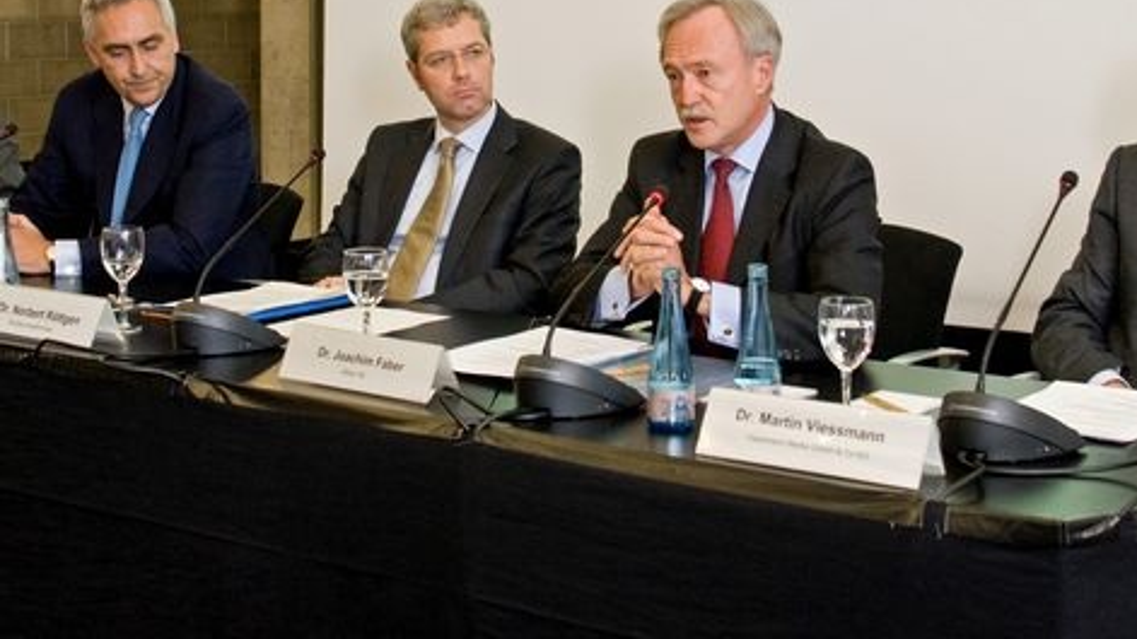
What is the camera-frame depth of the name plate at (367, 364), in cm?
257.3
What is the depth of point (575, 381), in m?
2.400
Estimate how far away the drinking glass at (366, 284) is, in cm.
286.3
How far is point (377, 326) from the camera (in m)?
3.133
